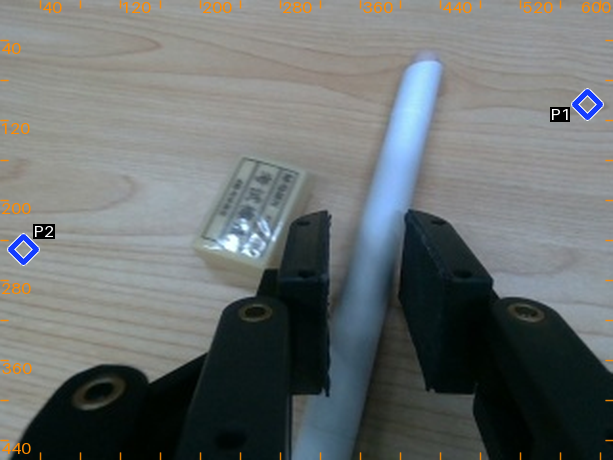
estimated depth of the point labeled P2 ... 130 mm
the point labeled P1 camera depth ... 135 mm
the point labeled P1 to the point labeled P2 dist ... 187 mm
